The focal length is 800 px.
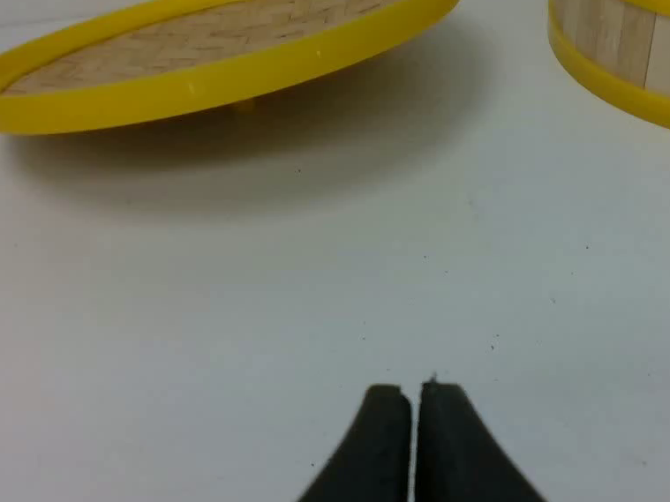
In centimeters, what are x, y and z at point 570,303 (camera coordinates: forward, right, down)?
(28.1, 8.5, 1.9)

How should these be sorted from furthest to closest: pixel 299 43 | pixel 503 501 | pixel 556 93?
pixel 556 93 > pixel 299 43 > pixel 503 501

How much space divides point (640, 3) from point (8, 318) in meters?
0.281

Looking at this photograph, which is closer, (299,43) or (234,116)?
(299,43)

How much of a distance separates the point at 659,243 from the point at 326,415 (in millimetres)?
148

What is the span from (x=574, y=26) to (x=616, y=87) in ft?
0.122

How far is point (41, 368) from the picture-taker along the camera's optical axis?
0.919ft

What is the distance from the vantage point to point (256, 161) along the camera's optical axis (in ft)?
1.193

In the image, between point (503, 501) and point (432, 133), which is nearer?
point (503, 501)

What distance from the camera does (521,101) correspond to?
38.8cm

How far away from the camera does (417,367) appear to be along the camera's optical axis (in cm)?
26.5

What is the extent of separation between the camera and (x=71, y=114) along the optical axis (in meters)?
0.292

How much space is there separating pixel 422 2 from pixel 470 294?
0.117 metres

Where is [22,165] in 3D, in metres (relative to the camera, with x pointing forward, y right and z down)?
(0.377, -0.142, -0.039)

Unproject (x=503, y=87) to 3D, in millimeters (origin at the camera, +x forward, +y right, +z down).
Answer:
(399, 86, -83)

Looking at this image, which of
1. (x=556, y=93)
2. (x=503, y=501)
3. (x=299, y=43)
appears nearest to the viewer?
(x=503, y=501)

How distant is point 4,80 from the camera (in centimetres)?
41.4

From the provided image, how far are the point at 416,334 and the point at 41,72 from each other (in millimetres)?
267

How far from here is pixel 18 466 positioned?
250mm

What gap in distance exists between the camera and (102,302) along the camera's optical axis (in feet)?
0.991

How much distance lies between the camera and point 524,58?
0.420m

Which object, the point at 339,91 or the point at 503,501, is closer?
the point at 503,501

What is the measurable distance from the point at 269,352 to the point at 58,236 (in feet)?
0.373
